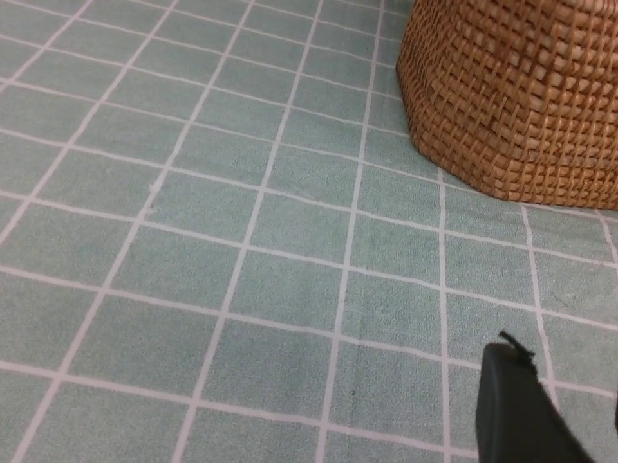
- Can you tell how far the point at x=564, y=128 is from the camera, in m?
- 0.291 m.
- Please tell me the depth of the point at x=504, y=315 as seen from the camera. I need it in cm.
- 26.3 cm.
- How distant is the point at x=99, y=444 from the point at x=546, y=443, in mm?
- 161 mm.
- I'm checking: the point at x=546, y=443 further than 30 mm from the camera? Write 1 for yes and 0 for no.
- 1
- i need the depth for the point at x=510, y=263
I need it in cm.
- 28.9 cm.
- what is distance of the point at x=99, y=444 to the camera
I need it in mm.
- 195 mm.
